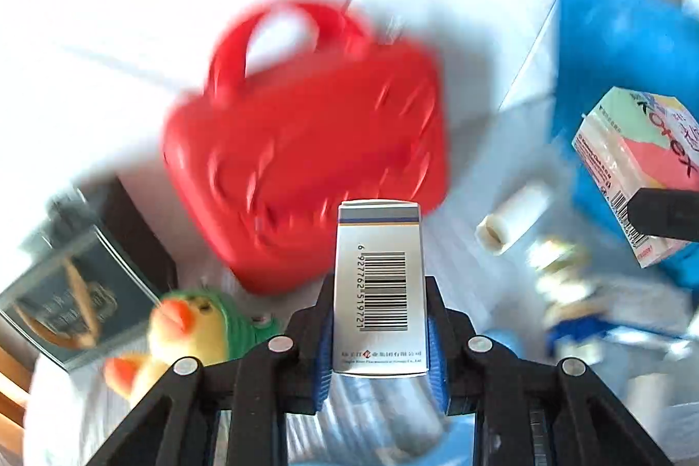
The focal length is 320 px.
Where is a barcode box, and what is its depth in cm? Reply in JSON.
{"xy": [379, 286], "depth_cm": 10.5}
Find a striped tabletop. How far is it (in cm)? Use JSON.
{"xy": [368, 428], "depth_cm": 23.1}
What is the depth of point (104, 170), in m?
0.30
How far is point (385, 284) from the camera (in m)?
0.11
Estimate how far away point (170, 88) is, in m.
0.31
